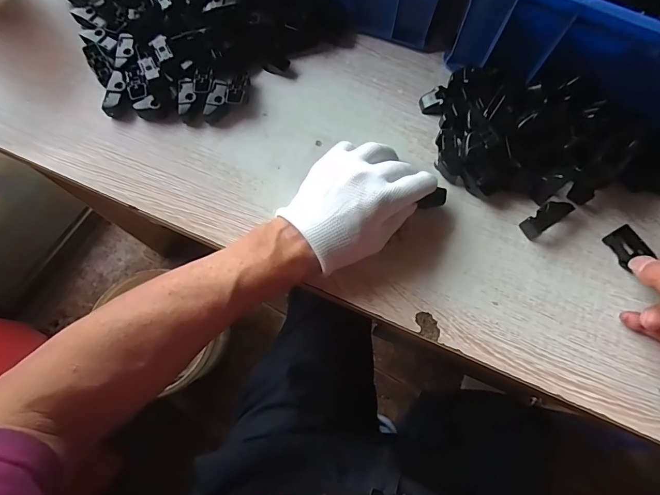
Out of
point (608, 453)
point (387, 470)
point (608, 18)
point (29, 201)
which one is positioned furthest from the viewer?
point (29, 201)

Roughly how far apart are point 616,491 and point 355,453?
92.4cm

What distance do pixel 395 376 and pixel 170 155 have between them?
34.78 inches

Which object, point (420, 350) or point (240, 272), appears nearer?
point (240, 272)

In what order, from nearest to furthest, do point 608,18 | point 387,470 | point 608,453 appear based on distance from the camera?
point 608,18 → point 387,470 → point 608,453

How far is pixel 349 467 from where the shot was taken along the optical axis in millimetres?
391

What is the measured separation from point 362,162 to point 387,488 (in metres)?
0.29

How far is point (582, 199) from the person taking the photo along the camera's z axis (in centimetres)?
38.0

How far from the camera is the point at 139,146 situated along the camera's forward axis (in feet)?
1.31

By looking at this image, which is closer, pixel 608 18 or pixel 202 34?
pixel 608 18

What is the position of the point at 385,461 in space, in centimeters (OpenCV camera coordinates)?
(5.5, 21.1, 39.8)

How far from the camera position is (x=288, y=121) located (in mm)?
410

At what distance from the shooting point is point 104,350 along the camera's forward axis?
288mm

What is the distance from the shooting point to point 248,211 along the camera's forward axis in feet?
1.26

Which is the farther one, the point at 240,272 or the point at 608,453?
the point at 608,453

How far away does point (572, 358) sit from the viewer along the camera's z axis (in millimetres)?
347

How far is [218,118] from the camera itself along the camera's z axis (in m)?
0.40

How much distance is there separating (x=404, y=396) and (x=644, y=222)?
31.94 inches

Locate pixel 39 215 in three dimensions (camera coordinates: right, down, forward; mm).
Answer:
(-817, -93, 1125)

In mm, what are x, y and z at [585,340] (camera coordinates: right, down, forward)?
(231, 84, 351)

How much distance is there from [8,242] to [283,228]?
3.662ft

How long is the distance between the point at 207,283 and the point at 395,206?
0.16 m

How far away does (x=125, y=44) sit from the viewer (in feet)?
1.35
